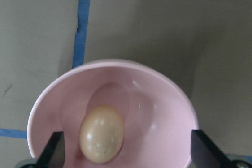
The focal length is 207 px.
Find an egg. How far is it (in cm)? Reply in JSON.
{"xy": [101, 133], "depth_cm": 19.3}
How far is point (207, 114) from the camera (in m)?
0.22
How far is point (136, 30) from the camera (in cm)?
19.3
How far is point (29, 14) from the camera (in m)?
0.19
